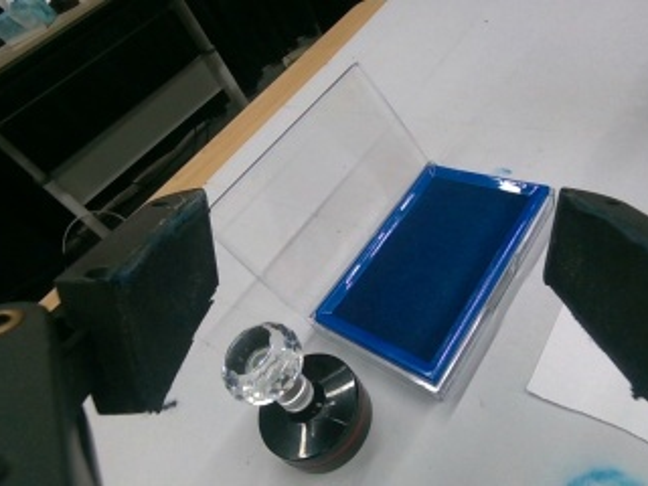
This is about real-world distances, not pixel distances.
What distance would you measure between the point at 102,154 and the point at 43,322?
171.8 centimetres

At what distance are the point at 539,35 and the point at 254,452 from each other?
1.303 feet

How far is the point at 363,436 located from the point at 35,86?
5.305 feet

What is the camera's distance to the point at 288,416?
0.678 ft

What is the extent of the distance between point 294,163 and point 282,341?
4.53 inches

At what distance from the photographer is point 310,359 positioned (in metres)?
0.225

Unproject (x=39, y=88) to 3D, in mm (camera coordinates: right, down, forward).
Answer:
(-878, -480, 1429)

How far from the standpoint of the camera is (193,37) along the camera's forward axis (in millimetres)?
1703

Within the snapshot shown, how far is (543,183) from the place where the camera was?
26.6 cm

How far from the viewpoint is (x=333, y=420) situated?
0.658 ft

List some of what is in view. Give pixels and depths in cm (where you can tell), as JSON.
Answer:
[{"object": "clear faceted knob", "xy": [262, 365]}, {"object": "stamp", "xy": [304, 412], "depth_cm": 20.2}]

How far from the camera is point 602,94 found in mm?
295

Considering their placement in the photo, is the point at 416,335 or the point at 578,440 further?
the point at 416,335

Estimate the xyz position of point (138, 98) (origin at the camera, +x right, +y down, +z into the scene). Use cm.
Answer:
(-66.4, -52.2, 163.8)

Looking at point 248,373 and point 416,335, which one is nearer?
point 248,373

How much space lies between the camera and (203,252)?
0.098 metres

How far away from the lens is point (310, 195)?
0.268 m
